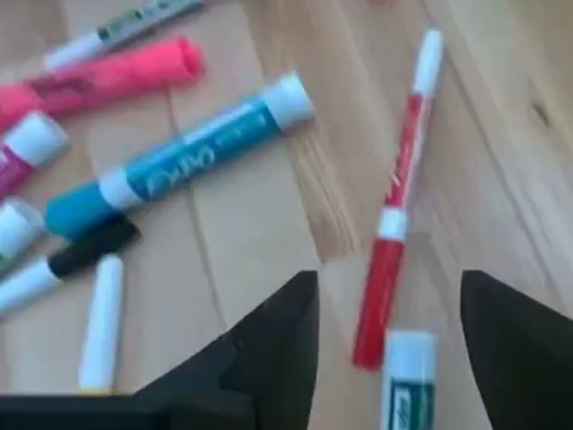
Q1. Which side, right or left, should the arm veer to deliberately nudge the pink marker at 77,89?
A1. left

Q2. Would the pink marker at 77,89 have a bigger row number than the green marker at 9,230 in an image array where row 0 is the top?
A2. no

